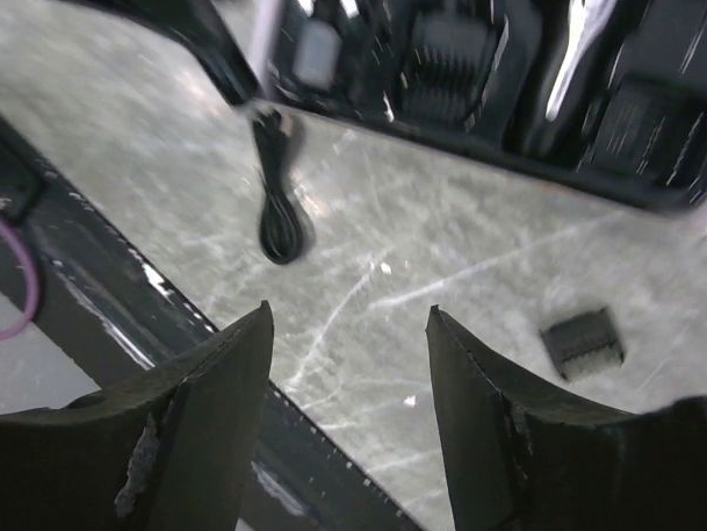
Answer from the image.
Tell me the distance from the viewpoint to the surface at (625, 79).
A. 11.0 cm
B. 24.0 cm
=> B.
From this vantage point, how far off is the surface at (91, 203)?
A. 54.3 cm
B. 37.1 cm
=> B.
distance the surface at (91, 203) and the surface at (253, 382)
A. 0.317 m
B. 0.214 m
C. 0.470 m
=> A.
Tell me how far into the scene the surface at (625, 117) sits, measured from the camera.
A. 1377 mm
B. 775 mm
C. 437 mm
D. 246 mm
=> D.
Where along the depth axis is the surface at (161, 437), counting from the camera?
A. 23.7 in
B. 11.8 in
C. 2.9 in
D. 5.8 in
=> C.
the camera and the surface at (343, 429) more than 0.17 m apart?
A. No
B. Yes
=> B.
